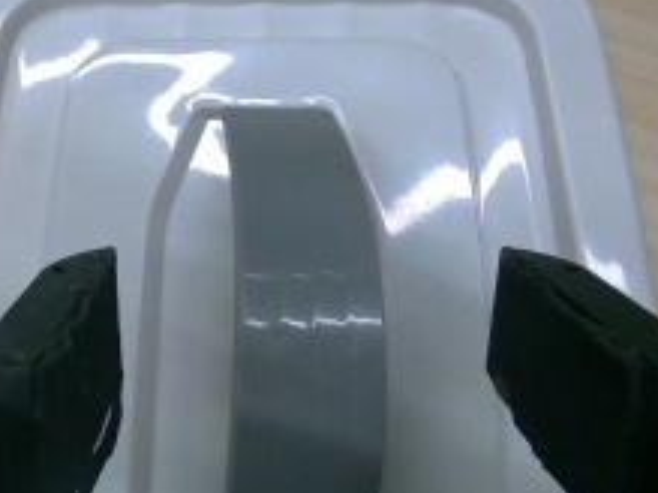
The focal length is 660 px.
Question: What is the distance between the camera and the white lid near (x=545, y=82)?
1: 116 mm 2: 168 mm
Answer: 2

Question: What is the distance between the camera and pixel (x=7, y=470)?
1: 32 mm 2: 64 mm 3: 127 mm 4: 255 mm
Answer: 2

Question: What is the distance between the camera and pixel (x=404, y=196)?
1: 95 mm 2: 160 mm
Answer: 2

